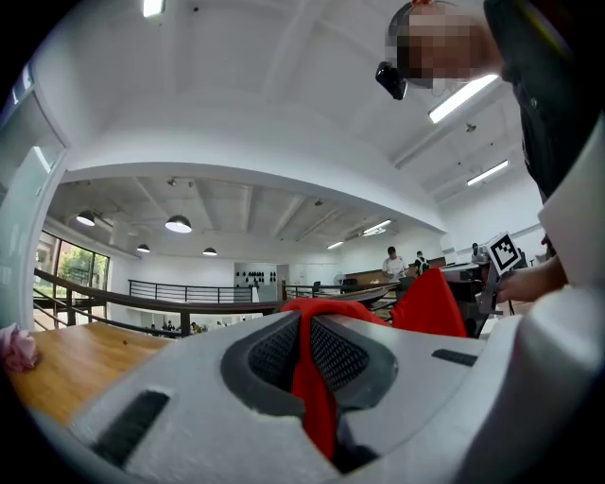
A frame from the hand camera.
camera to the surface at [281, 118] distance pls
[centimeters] Roughly 182.5 centimeters.
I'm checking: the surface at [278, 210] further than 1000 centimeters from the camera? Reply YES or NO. NO
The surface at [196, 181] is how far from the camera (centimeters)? The surface at [196, 181] sits about 313.9 centimeters away.
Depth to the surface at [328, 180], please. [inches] The camera is 67.8 inches from the surface at [328, 180].
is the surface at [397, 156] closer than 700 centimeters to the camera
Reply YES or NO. YES
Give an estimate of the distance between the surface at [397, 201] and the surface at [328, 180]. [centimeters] Roughly 166.1 centimeters in a straight line.
